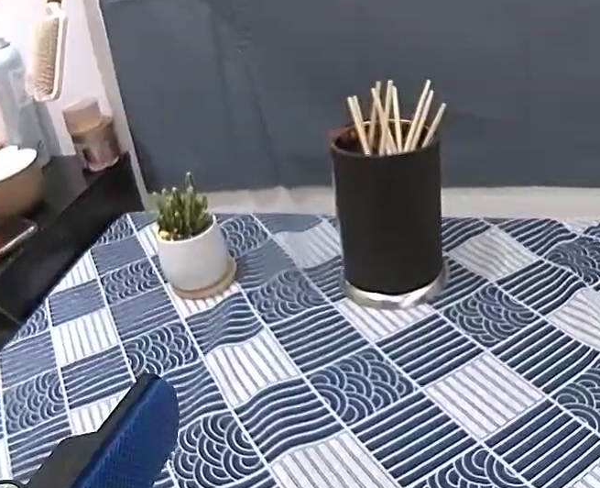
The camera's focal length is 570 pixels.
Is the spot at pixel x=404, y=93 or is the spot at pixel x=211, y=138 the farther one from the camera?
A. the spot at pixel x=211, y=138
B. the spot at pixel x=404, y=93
A.

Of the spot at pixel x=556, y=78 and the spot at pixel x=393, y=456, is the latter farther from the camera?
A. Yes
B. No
B.

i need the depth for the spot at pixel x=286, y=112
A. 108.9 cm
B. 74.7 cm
B.

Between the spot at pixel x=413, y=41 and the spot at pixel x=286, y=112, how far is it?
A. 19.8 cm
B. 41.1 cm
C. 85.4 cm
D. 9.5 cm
A.

